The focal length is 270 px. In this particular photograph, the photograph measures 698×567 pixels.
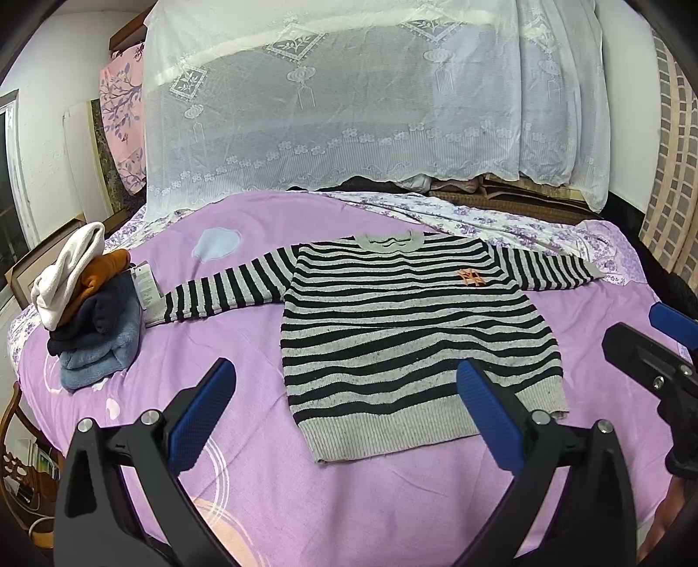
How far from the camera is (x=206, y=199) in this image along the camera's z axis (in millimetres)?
910

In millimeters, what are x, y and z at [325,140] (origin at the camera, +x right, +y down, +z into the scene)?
(-67, -494, 812)

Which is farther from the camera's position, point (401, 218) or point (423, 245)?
point (401, 218)

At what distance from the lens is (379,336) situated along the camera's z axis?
344 millimetres

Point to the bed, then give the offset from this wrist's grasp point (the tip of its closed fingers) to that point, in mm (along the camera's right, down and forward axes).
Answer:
[243, 353], offset (-140, 57, 212)

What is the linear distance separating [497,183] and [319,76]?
0.686m

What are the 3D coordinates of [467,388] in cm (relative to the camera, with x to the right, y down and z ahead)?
(5.1, 4.3, 9.8)

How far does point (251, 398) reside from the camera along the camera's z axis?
288 mm

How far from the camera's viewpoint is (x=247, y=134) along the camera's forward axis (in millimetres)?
815

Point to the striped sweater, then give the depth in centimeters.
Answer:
(414, 331), 33.0 centimeters

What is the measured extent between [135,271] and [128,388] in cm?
26.4

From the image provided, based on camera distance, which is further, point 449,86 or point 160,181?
point 160,181

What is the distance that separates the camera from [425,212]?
68.0 cm

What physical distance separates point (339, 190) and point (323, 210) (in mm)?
227

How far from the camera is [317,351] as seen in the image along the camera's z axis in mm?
341

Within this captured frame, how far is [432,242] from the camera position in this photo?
0.575 metres

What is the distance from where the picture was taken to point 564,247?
50.7cm

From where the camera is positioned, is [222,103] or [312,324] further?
[222,103]

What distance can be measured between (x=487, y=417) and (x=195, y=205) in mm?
1108
